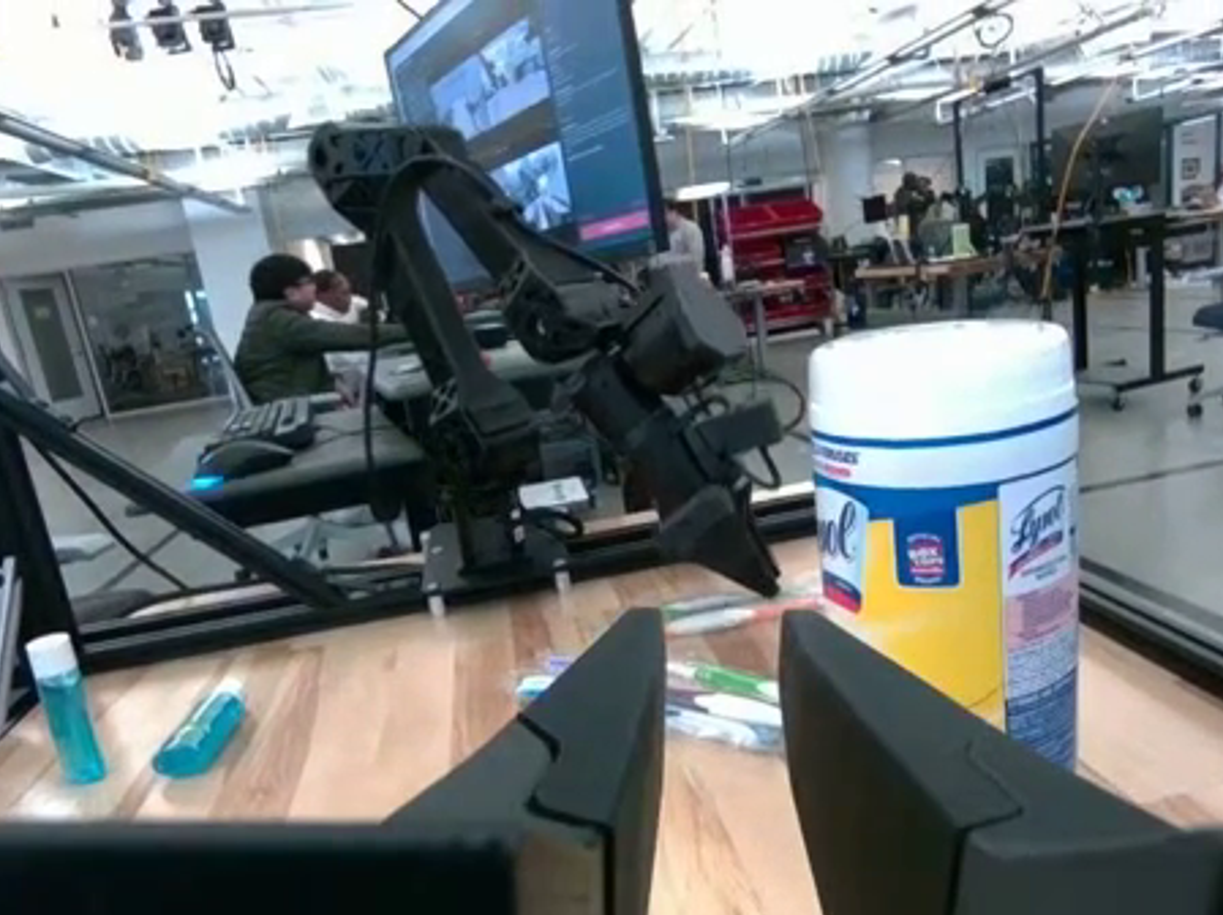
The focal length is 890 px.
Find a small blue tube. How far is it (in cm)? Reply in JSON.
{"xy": [186, 758], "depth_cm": 53.3}
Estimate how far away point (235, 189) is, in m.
4.88
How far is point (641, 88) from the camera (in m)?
1.01
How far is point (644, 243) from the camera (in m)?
1.06
